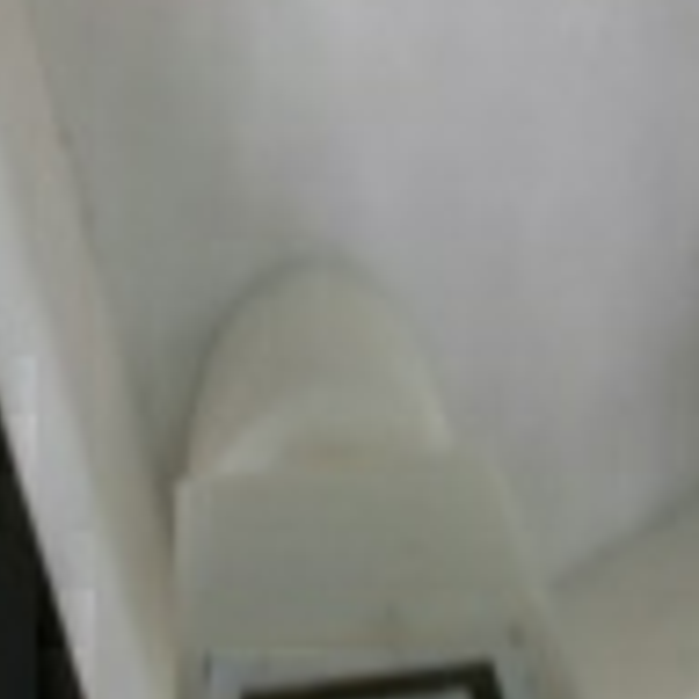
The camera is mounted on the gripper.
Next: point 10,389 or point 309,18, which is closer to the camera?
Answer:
point 10,389
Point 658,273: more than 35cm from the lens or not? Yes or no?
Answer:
no
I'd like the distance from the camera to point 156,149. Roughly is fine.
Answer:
14cm
